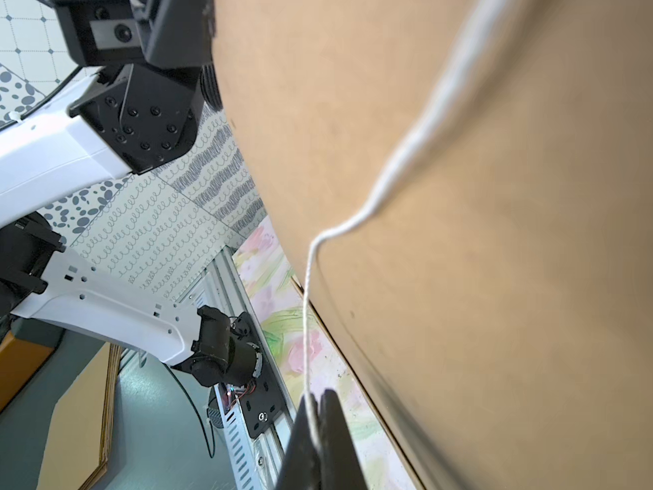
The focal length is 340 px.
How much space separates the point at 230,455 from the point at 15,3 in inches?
27.02

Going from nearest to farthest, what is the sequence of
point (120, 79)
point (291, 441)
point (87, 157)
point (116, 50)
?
point (291, 441) < point (116, 50) < point (120, 79) < point (87, 157)

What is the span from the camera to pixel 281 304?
609 mm

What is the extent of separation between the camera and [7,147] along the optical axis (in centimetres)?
21.1

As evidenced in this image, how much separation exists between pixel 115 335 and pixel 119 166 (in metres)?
0.248

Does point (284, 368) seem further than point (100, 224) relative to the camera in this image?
No

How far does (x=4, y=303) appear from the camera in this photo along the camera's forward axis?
11.53 inches

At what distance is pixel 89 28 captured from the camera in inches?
4.59

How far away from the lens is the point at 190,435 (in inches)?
23.22

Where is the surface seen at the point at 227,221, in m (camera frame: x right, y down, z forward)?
(-0.230, -0.053, 0.771)

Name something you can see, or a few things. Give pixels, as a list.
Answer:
- string (436, 91)

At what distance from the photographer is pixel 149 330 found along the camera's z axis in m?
0.416

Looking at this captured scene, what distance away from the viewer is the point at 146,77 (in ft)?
0.601

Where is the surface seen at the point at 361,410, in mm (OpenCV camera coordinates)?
(43, 194, 445)

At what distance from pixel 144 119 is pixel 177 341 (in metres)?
0.317

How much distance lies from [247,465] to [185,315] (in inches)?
8.73

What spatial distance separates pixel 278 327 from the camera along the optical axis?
0.587 m

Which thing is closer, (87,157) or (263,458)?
(87,157)
